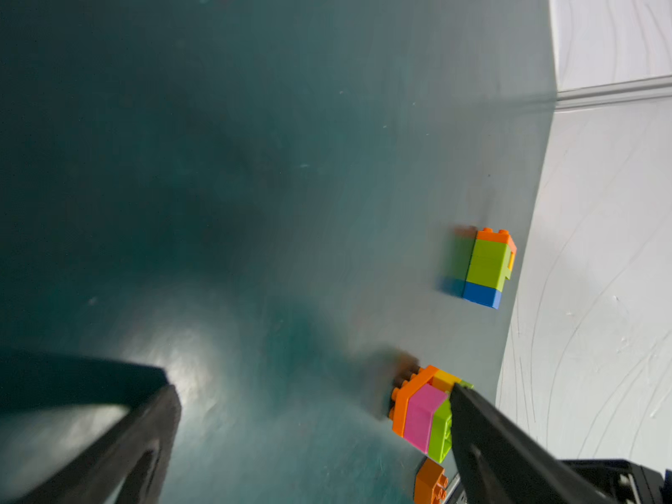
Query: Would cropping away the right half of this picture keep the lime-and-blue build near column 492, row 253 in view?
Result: no
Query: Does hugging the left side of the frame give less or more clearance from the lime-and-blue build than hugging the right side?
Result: more
